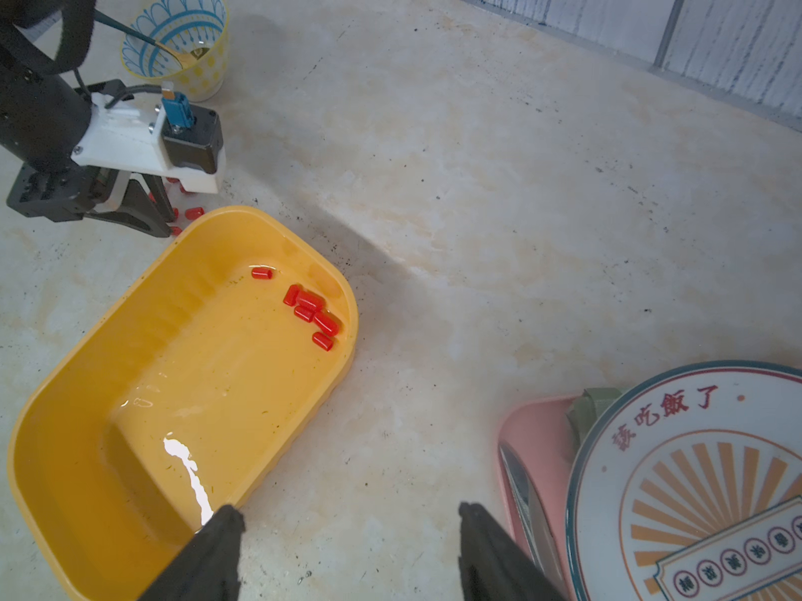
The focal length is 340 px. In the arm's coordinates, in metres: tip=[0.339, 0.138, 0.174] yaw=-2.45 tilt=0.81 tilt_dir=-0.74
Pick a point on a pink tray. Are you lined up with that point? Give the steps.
Pink tray: pixel (528, 431)
Going straight down, the gripper lands at: (387, 470)
Offset right in the image ≈ 0.100 m
Offset up in the image ≈ 0.025 m
Image right, in the arm's axes = (cos(yaw), sin(yaw)) = (cos(-2.45), sin(-2.45)) = (-0.770, -0.638)
Image up, in the arm's axes = (-sin(yaw), cos(yaw)) = (0.638, -0.770)
Move = offset right × image right + offset up × image up = 0.100 × (-0.770, -0.638) + 0.025 × (0.638, -0.770) = (-0.061, -0.083) m
Goal = tip + move = (0.339, 0.138) + (-0.061, -0.083) = (0.278, 0.055) m
Length of the move = √((-0.061)² + (-0.083)²) = 0.103 m
Lined up (within 0.02 m)? 0.103 ≥ 0.02, so no
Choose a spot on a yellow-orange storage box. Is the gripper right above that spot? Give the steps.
Yellow-orange storage box: pixel (189, 374)
Going straight down, the gripper lands at: (387, 470)
Offset right in the image ≈ -0.170 m
Offset up in the image ≈ 0.069 m
Image right, in the arm's axes = (cos(yaw), sin(yaw)) = (cos(-2.45), sin(-2.45)) = (-0.770, -0.638)
Image up, in the arm's axes = (-sin(yaw), cos(yaw)) = (0.638, -0.770)
Move = offset right × image right + offset up × image up = -0.170 × (-0.770, -0.638) + 0.069 × (0.638, -0.770) = (0.175, 0.055) m
Goal = tip + move = (0.339, 0.138) + (0.175, 0.055) = (0.514, 0.193) m
Length of the move = √(0.175² + 0.055²) = 0.183 m
Lined up (within 0.02 m)? 0.183 ≥ 0.02, so no
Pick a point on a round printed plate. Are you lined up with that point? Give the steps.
Round printed plate: pixel (711, 494)
Going straight down, the gripper lands at: (387, 470)
Offset right in the image ≈ 0.195 m
Offset up in the image ≈ -0.009 m
Image right, in the arm's axes = (cos(yaw), sin(yaw)) = (cos(-2.45), sin(-2.45)) = (-0.770, -0.638)
Image up, in the arm's axes = (-sin(yaw), cos(yaw)) = (0.638, -0.770)
Move = offset right × image right + offset up × image up = 0.195 × (-0.770, -0.638) + (-0.009) × (0.638, -0.770) = (-0.156, -0.117) m
Goal = tip + move = (0.339, 0.138) + (-0.156, -0.117) = (0.183, 0.021) m
Length of the move = √((-0.156)² + (-0.117)²) = 0.195 m
Lined up (within 0.02 m)? 0.195 ≥ 0.02, so no
